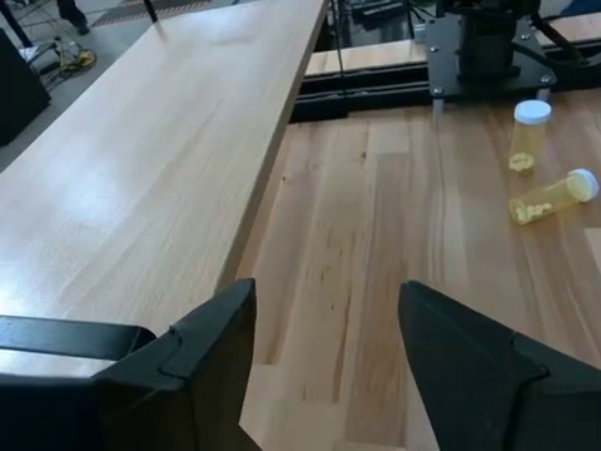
Tell me how far it is between the spot at <586, 98> and the spot at <456, 203>. (Unit: mm) Answer in JSON.
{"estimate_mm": 200}
Compute the depth of the spot at <473, 168> in camera coordinates. (Unit: mm) Answer in JSON.
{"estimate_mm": 380}
Is the spot at <478, 88> set back farther from the camera than the spot at <595, 214>? Answer in JSON.
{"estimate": true}
Check if the spot at <456, 203> is closer to camera than the spot at <311, 120>. Answer in JSON.
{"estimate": true}
Identify whichever of the spot at <586, 98> and the spot at <378, 332> lies farther from the camera. Answer in JSON.
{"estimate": "spot at <586, 98>"}
How much is the distance from the spot at <473, 168> to the spot at <595, 214>? (Unit: mm) Answer in JSON.
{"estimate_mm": 104}
